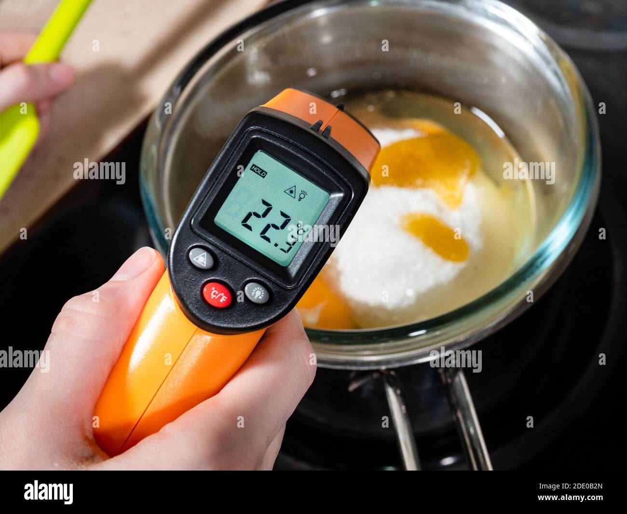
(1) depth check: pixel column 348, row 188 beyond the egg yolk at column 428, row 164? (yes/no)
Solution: No
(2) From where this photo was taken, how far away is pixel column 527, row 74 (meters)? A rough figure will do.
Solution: 0.39 m
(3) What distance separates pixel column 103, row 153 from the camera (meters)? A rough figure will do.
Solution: 0.43 m
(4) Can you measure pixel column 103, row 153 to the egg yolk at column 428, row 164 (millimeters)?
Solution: 148 mm
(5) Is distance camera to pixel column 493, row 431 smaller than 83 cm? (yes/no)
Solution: Yes
